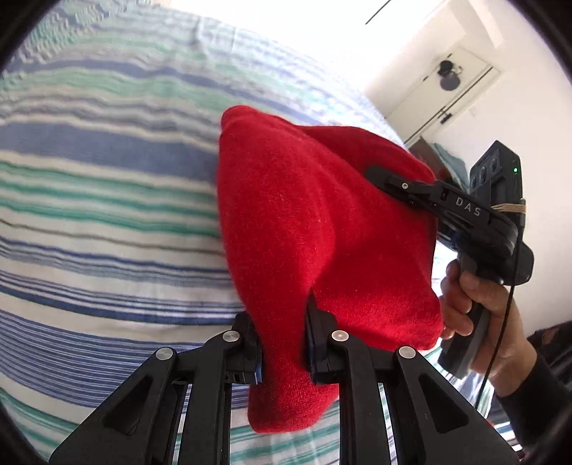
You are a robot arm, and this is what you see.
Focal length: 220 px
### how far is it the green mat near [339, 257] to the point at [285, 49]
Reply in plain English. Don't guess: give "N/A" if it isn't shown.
N/A

### How far off is the striped bedspread near [107, 186] from whoever took this picture? Reply in plain English. Don't guess: give "N/A" if it isn't shown.
The striped bedspread near [107, 186] has a depth from the camera of 157 mm.

### Range to the point at [369, 353]? Reply in plain English.
In camera coordinates, the point at [369, 353] has a depth of 66 mm.

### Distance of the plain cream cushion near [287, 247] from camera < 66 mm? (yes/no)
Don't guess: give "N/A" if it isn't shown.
N/A

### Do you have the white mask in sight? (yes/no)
No.

